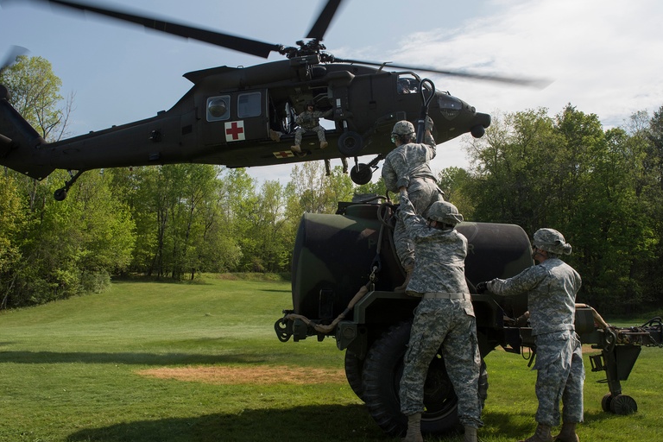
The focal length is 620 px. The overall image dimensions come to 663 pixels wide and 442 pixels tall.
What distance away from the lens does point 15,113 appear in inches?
635

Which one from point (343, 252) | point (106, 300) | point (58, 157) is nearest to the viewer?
point (343, 252)

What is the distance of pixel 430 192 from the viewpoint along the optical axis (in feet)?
21.2

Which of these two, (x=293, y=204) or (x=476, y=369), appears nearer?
(x=476, y=369)

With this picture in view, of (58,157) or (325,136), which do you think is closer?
(325,136)

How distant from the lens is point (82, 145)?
14.8 meters

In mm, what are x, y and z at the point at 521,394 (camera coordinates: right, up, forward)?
(2625, -2394, 8499)

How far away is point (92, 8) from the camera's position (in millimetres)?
11311

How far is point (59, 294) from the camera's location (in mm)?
39611

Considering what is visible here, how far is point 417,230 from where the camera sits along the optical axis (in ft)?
19.4

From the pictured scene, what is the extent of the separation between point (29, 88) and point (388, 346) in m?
36.1

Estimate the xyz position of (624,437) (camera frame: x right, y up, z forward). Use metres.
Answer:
(2.91, -2.14, 6.11)

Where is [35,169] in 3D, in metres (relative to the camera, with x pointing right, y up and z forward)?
(-7.52, 1.31, 15.80)

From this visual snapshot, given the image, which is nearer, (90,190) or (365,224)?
(365,224)

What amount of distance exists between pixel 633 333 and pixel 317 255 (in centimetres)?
389

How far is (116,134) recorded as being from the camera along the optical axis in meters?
14.5

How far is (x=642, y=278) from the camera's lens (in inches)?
1742

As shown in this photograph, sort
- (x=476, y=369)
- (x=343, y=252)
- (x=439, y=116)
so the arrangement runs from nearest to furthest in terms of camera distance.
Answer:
(x=476, y=369) < (x=343, y=252) < (x=439, y=116)

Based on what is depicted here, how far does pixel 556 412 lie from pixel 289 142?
337 inches

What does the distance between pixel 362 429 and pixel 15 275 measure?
3632 cm

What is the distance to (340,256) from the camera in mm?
6864

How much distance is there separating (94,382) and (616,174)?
3992cm

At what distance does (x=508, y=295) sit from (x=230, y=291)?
41.1 meters
